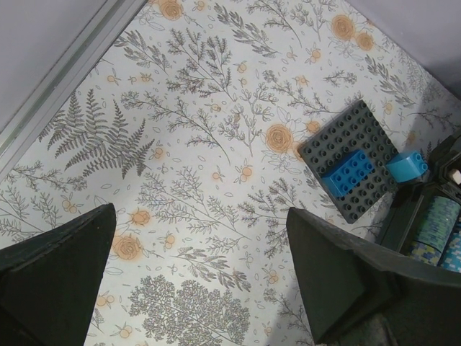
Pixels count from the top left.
Operator: In the camera's view, would moving the gripper a little to the right bring it sideways nearer to the dark studded baseplate?
Robot: yes
Operator: Turning the camera which way, left or right, would succeed in moving the dark studded baseplate toward the centre of the frame?
Robot: right
